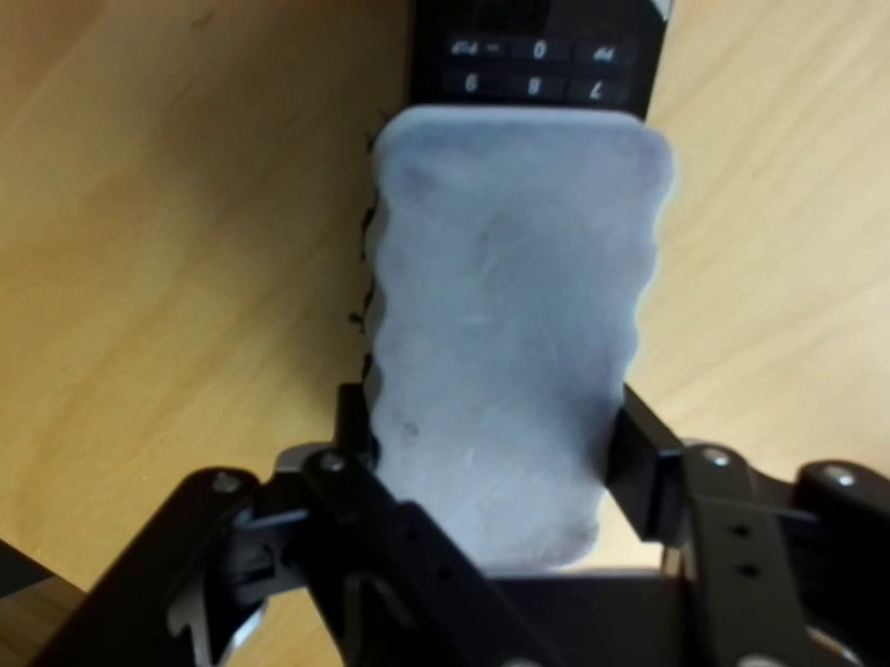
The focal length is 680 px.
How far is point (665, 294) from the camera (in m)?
0.199
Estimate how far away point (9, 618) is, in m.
1.277
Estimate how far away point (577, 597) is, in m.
0.092
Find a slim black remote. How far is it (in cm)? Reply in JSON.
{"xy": [540, 64], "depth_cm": 13.6}
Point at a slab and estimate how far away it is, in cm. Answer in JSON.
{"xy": [509, 325], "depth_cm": 13.9}
